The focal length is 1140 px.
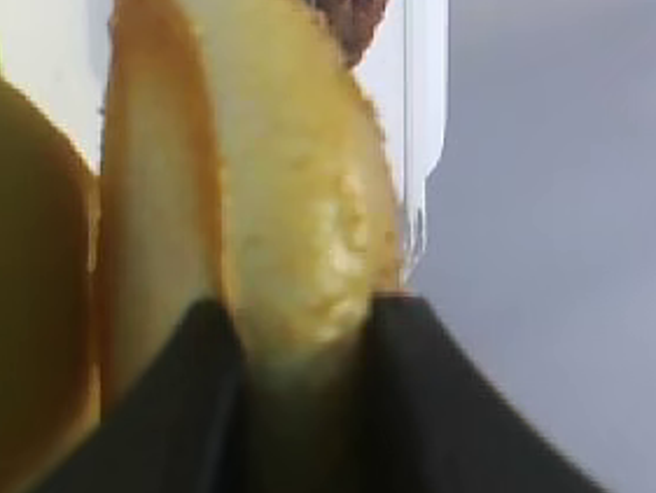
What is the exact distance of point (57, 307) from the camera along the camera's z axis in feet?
0.52

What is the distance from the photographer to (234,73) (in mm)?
121

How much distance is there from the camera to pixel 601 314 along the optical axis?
1.83 m

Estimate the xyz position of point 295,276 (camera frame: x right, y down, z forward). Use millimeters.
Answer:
(-3, 3, 110)

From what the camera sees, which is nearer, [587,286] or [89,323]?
[89,323]

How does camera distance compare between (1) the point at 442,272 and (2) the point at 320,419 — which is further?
(1) the point at 442,272

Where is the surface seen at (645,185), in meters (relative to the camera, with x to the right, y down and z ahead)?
(0.482, -0.093, 1.753)

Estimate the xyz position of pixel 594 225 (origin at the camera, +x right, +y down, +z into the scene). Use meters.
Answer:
(0.413, -0.034, 1.796)

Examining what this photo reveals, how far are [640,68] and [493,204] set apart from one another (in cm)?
31.2

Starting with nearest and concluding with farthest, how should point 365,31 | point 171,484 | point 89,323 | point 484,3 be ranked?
1. point 171,484
2. point 89,323
3. point 365,31
4. point 484,3

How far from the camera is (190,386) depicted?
9.7 centimetres

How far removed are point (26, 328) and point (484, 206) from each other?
67.74 inches

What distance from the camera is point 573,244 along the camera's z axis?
1815 mm

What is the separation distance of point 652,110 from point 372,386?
5.554 ft

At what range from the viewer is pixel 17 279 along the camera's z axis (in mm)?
150

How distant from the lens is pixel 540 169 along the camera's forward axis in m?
1.80

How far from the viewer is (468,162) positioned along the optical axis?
183.4cm

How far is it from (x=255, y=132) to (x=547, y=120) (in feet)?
5.58

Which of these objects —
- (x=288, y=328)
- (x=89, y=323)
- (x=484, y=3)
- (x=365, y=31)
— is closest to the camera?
(x=288, y=328)

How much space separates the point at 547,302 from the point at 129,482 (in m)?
1.81

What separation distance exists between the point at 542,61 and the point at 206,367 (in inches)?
67.25

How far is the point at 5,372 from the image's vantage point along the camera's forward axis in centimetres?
14.8

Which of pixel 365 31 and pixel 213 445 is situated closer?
pixel 213 445
